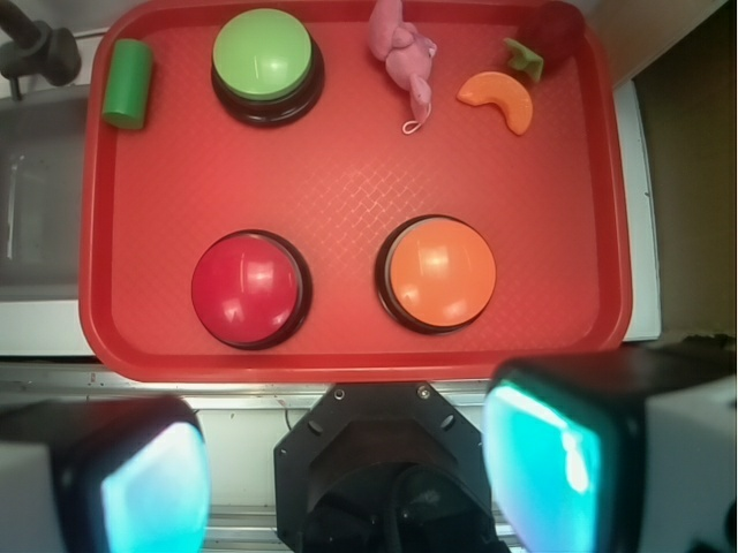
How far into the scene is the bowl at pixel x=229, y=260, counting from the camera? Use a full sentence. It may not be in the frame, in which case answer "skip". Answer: skip
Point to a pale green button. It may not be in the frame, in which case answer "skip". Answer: x=264, y=53
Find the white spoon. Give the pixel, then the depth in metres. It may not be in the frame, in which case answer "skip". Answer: skip
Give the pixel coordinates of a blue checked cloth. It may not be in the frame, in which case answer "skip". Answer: skip
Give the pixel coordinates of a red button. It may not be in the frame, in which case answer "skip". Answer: x=247, y=285
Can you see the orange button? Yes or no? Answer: yes
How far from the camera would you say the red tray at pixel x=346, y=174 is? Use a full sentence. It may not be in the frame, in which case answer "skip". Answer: From where the picture was taken, the red tray at pixel x=346, y=174 is about 0.286 metres away.
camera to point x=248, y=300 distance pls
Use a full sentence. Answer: In camera coordinates, point x=248, y=300 has a depth of 0.243 metres.
